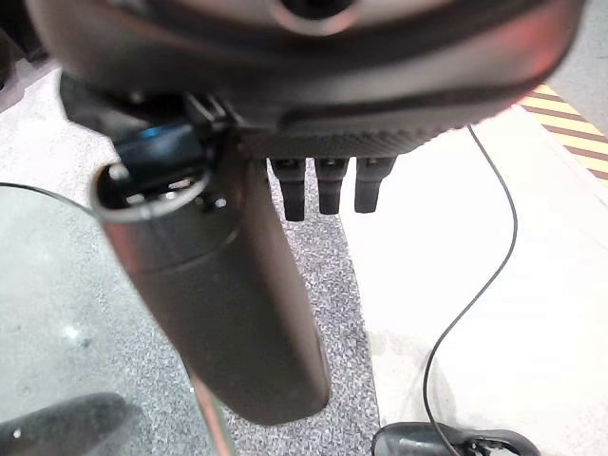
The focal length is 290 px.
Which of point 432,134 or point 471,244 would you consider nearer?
point 432,134

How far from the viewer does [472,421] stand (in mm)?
442

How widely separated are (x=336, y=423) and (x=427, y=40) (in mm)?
525

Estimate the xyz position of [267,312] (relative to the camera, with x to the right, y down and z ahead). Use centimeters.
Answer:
(-0.8, 1.7, 6.5)

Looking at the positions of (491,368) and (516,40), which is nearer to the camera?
(516,40)

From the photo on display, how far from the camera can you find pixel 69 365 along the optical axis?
55.0 cm

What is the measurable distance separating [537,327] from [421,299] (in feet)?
0.615

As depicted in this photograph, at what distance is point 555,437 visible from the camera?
41.7cm

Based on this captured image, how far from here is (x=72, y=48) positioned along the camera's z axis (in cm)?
3.9

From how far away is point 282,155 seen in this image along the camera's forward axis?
6.4cm

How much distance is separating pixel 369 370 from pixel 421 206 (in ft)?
1.109

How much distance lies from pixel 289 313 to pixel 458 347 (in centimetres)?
51.7

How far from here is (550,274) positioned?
0.511m

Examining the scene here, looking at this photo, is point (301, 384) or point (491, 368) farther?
point (491, 368)

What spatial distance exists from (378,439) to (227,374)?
46.9 centimetres

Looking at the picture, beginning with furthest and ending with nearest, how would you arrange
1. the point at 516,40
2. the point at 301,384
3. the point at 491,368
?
the point at 491,368 > the point at 301,384 > the point at 516,40

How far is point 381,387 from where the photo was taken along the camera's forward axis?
46.9cm

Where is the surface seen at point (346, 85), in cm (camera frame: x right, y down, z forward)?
(0.7, -2.3, 4.4)

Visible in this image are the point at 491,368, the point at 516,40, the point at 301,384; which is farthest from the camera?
the point at 491,368

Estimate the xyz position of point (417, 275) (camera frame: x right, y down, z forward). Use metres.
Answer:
(0.216, 0.070, 0.537)

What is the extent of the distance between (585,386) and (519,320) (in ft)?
0.415

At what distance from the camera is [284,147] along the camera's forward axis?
0.198 ft

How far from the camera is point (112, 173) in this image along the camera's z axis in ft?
0.164
